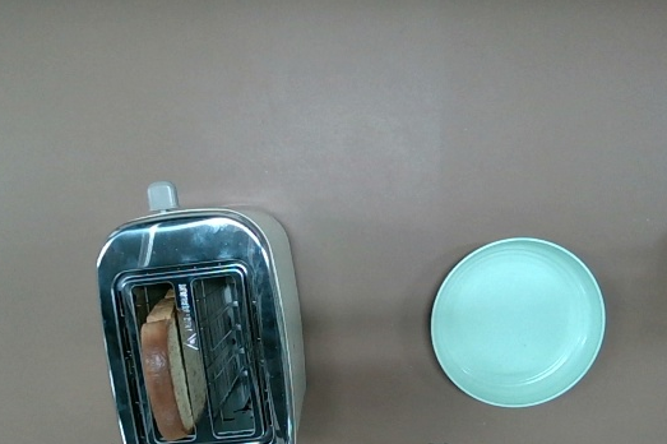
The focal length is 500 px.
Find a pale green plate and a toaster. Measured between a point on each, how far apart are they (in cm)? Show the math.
Pale green plate: at (518, 313), depth ~ 57.9 cm
Toaster: at (217, 263), depth ~ 40.4 cm
Offset across the image ~ 32.4 cm
Depth offset = 57.9 - 40.4 = 17.5 cm
Total distance = sqrt(offset across the image**2 + depth offset**2) = sqrt(32.4**2 + 17.5**2) = 36.8 cm
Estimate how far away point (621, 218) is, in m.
0.568
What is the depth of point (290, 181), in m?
0.577
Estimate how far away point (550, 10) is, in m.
0.544
